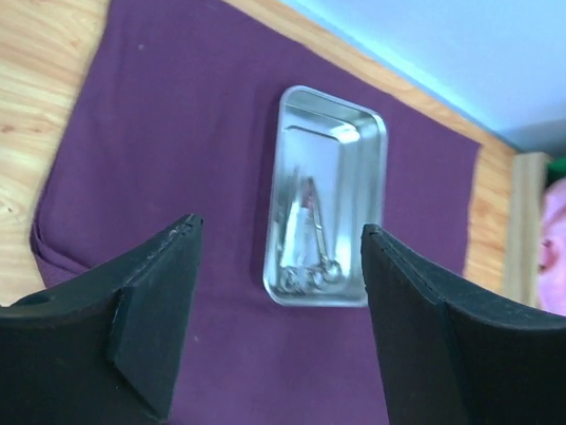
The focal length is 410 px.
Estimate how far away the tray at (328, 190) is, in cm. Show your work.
True span ~ 24.6 cm
Edge pixels: (316, 306), (337, 98)
Span in the image = sqrt((337 - 316)**2 + (306 - 98)**2) = 209 px
Depth = focal length * true span / span in the image = 410 * 24.6 / 209 = 48.3 cm
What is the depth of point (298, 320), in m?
0.482
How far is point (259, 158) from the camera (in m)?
0.478
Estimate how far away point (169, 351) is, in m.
0.109
